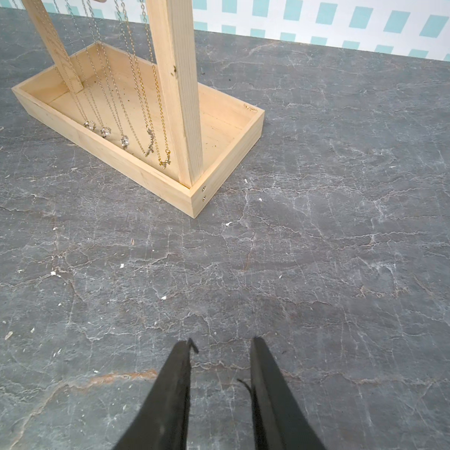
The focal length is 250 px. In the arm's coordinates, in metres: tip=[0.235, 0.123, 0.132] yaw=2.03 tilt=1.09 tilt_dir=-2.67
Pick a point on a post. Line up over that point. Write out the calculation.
Post: at (181, 52)
Going straight down, the gripper lands at: (221, 388)
Offset right in the image ~ -0.028 m
Offset up in the image ~ 0.165 m
Image right, in the arm's axes = (cos(yaw), sin(yaw)) = (cos(2.03), sin(2.03)) = (-0.443, 0.896)
Image up, in the arm's axes = (-sin(yaw), cos(yaw)) = (-0.896, -0.443)
Move = offset right * image right + offset up * image up = -0.028 * (-0.443, 0.896) + 0.165 * (-0.896, -0.443) = (-0.135, -0.098) m
Goal = tip + move = (0.235, 0.123) + (-0.135, -0.098) = (0.100, 0.025) m
Length of the move = sqrt((-0.135)**2 + (-0.098)**2) = 0.167 m
Lined up before moving (within 0.02 m)? 0.167 >= 0.02, so no
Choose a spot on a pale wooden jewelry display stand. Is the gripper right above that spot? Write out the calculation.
Pale wooden jewelry display stand: at (214, 125)
Going straight down, the gripper lands at: (221, 388)
Offset right in the image ~ -0.013 m
Offset up in the image ~ 0.292 m
Image right, in the arm's axes = (cos(yaw), sin(yaw)) = (cos(2.03), sin(2.03)) = (-0.443, 0.896)
Image up, in the arm's axes = (-sin(yaw), cos(yaw)) = (-0.896, -0.443)
Move = offset right * image right + offset up * image up = -0.013 * (-0.443, 0.896) + 0.292 * (-0.896, -0.443) = (-0.256, -0.141) m
Goal = tip + move = (0.235, 0.123) + (-0.256, -0.141) = (-0.021, -0.018) m
Length of the move = sqrt((-0.256)**2 + (-0.141)**2) = 0.292 m
Lined up (within 0.02 m)? 0.292 >= 0.02, so no
